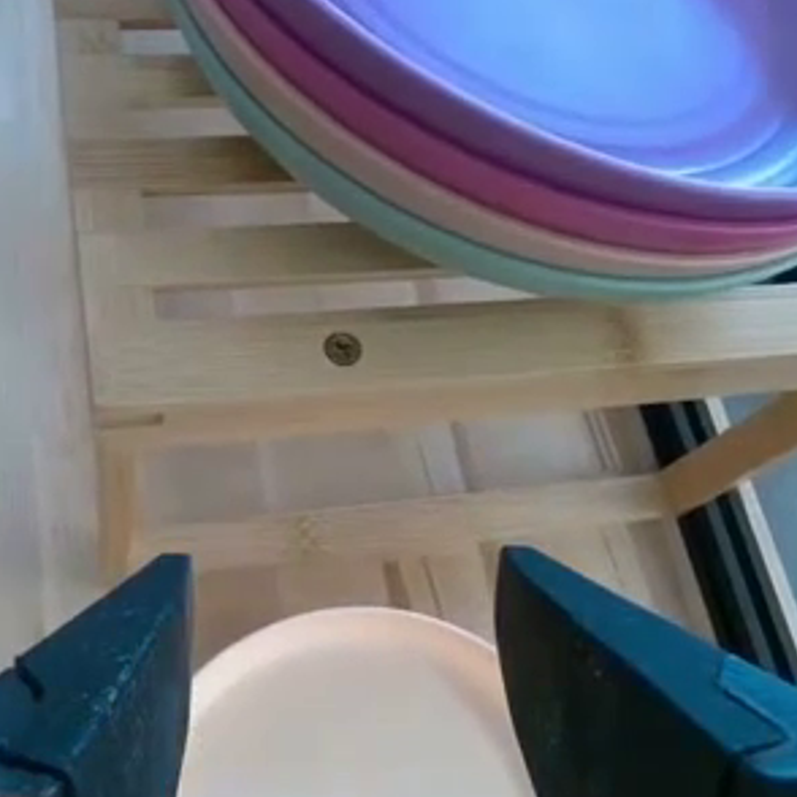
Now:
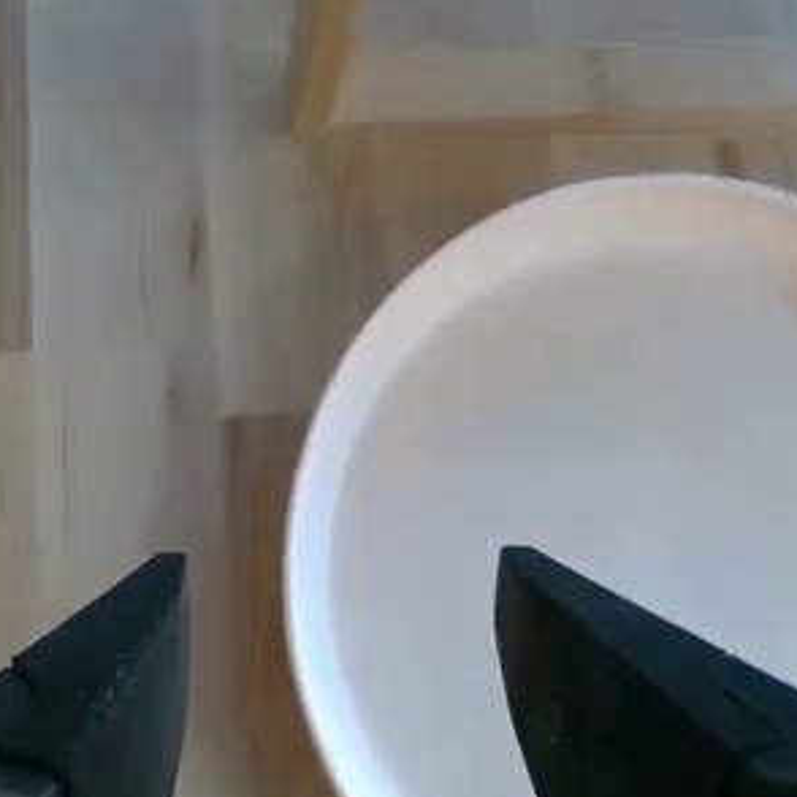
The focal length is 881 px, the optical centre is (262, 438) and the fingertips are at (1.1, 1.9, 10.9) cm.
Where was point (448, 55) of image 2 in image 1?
[204, 526]
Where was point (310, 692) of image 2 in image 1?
out of view
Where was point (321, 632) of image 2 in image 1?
out of view
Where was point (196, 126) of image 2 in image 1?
[38, 579]
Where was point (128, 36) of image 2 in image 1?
out of view
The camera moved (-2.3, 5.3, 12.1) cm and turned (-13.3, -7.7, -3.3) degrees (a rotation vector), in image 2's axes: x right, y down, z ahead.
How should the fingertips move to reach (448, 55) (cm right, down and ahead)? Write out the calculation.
Same point in image 1: (204, 526)
Lens distortion: small
Corrected for the turn = (204, 526) rotated by (13.3, 7.7, 3.3) degrees = (324, 320)
Shift in y = 320 - 55 = 265 px
Pixels from centre = 320 - 438 = -118 px
Depth = (focal length * move down - pixels from centre * move ahead) / shift = (881 * 5.3 - (-118) * 12.1) / 265 = (4669.3 - (-1427.8)) / 265 = 6097.1 / 265 = 23.0 cm
Right of the camera = (x - centre x) * depth / focal length = (448 - 262) * 23.0 / 881 = 4.9 cm
Down from the camera = (y - centre y) * depth / focal length = (55 - 438) * 23.0 / 881 = -10.0 cm
Offset = (right, down, depth) - fingertips = (4.9, -10.0, 23.0) - (1.1, 1.9, 10.9) = (3.8, -11.9, 12.1) cm
Is that point where the fingertips would close? no
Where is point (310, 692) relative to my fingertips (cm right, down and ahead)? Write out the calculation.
Same point in image 1: out of view, so can't triangulate
Depth ~ 18.4 cm
Right of the camera = (x - centre x) * depth / focal length = (310 - 262) * 18.4 / 881 = 1.0 cm
Down from the camera = (y - centre y) * depth / focal length = (692 - 438) * 18.4 / 881 = 5.3 cm
Offset = (right, down, depth) - fingertips = (1.0, 5.3, 18.4) - (1.1, 1.9, 10.9) = (-0.1, 3.4, 7.5) cm
Is that point where the fingertips would close? no
